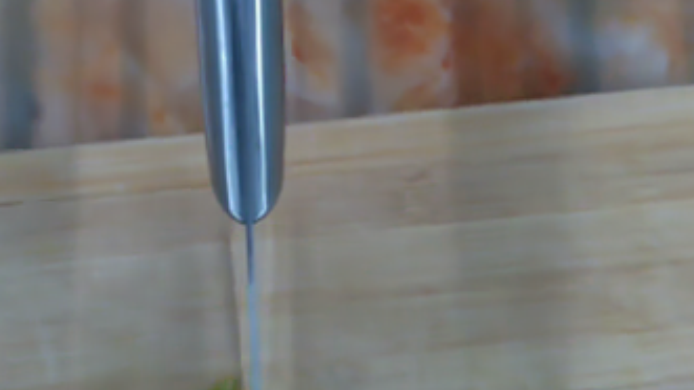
How far back from the lens is the surface at column 214, row 221? (Unit: inches) -> about 12.2 inches
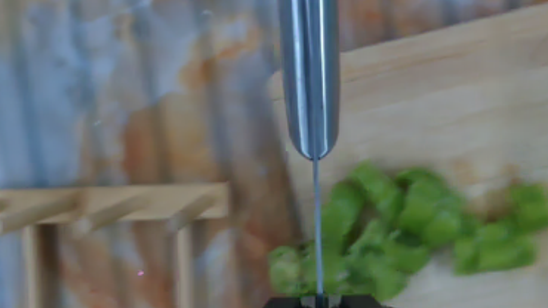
How far back from the lens is the surface at column 375, row 213? (Unit: inches) -> about 15.9 inches
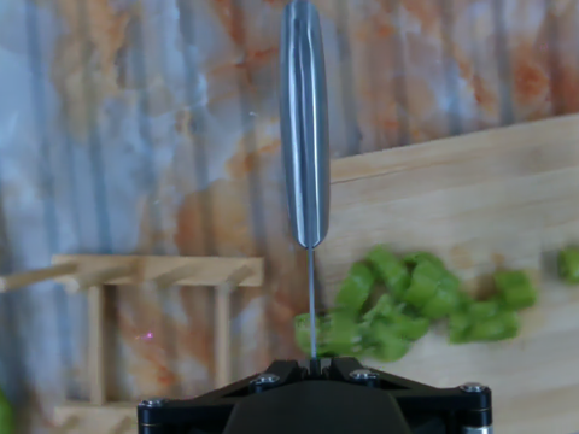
How far back from the lens is the surface at column 465, row 232? (Unit: inches) -> about 15.8 inches
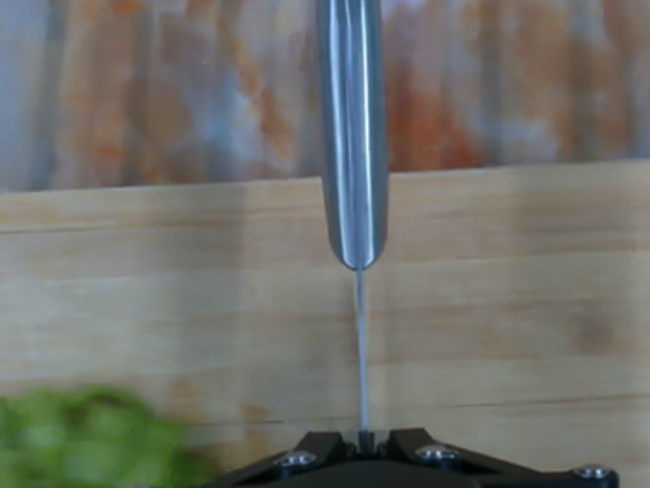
How far back from the lens is the surface at column 445, row 194? (Unit: inches) -> about 12.6 inches
